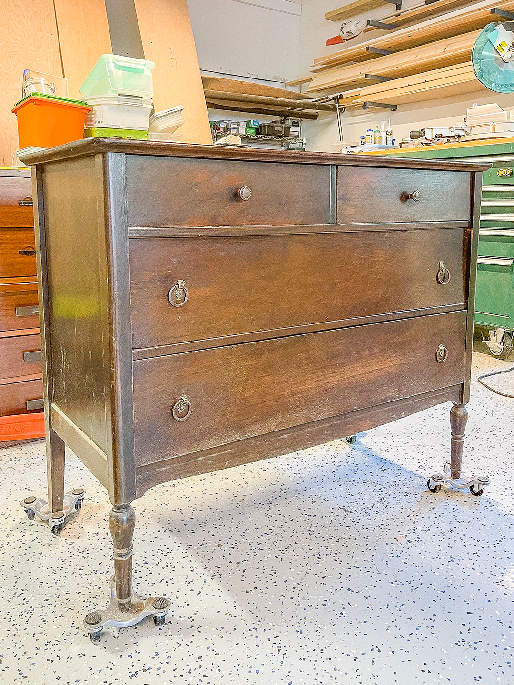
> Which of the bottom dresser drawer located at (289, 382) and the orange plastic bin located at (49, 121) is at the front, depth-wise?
bottom dresser drawer
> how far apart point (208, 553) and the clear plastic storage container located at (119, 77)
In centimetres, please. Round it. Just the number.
121
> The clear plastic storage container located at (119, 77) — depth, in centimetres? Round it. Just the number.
207
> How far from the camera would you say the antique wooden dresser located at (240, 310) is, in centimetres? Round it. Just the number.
178
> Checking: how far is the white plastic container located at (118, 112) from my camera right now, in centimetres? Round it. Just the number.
208
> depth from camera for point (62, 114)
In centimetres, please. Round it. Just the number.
229
